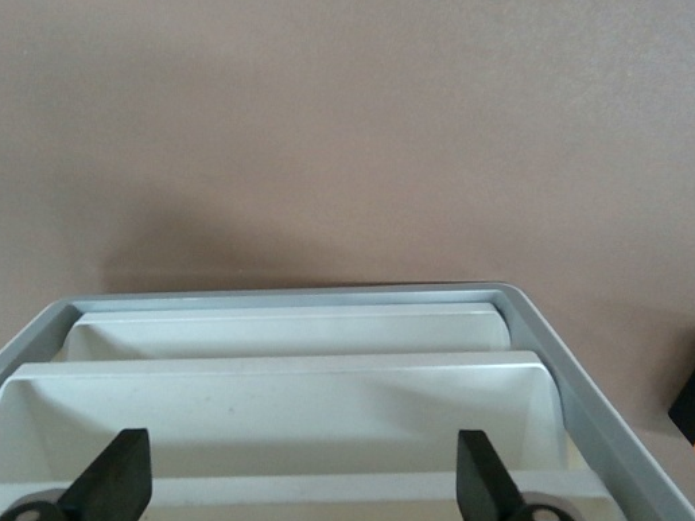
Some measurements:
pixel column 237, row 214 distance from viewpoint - 31 centimetres
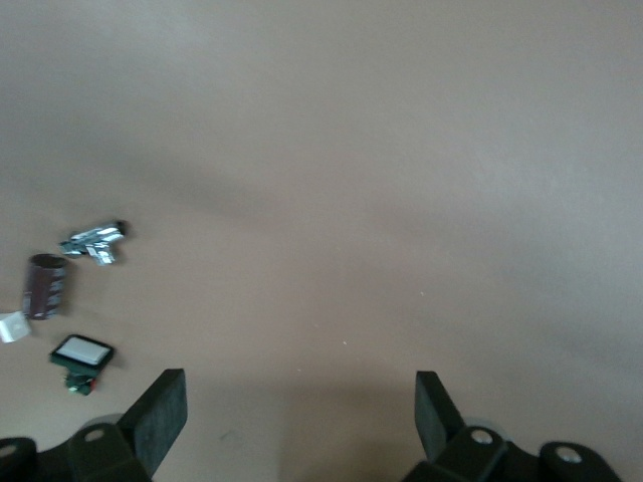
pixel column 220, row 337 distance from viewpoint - 41 centimetres
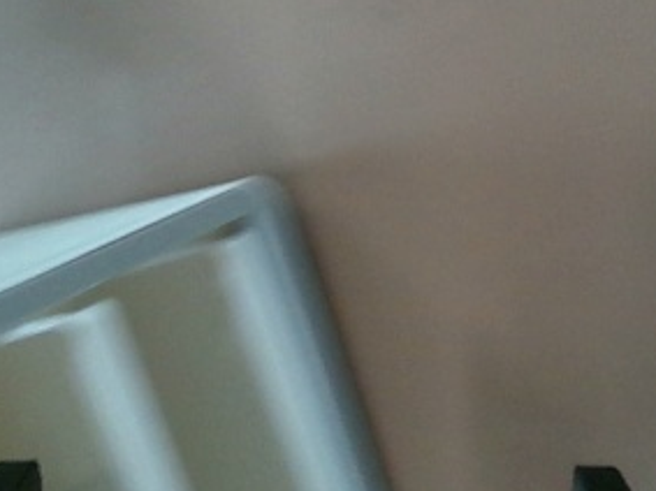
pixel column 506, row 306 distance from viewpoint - 29 centimetres
